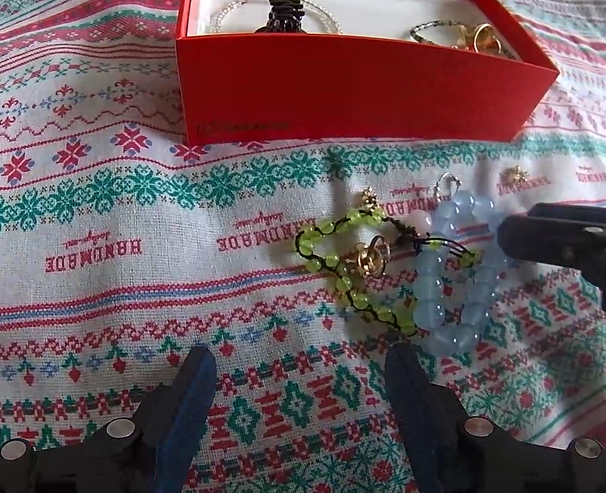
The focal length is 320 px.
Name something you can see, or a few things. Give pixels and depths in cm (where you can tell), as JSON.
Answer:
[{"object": "red box", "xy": [345, 87], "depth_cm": 14.9}, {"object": "green bead bracelet", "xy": [345, 283]}, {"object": "pale blue bead bracelet", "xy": [453, 273]}, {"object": "small gold earring", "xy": [514, 174], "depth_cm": 18.5}, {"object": "silver ring", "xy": [452, 181]}, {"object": "gold ring", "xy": [368, 257]}]

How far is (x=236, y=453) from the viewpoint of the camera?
0.354ft

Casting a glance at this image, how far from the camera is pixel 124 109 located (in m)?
0.154

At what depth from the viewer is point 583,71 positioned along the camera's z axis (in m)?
0.266

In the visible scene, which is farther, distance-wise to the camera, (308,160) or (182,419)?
(308,160)

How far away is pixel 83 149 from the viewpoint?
0.470 feet

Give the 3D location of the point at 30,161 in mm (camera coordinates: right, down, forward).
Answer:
(-123, -38, 136)

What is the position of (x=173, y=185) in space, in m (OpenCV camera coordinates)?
(-0.054, -0.026, 0.152)

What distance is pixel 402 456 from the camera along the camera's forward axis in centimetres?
11.5

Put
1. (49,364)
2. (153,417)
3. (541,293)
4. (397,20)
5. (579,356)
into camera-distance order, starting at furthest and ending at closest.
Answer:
1. (397,20)
2. (541,293)
3. (579,356)
4. (49,364)
5. (153,417)

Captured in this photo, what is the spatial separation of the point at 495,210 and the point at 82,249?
190 mm

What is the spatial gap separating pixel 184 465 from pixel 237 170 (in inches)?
4.60

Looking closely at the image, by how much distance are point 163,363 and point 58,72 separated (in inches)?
6.12

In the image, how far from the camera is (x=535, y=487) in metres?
0.054

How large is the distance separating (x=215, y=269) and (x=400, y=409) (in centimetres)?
8.5

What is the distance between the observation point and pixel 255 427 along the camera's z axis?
0.114 metres

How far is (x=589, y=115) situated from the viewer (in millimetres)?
230
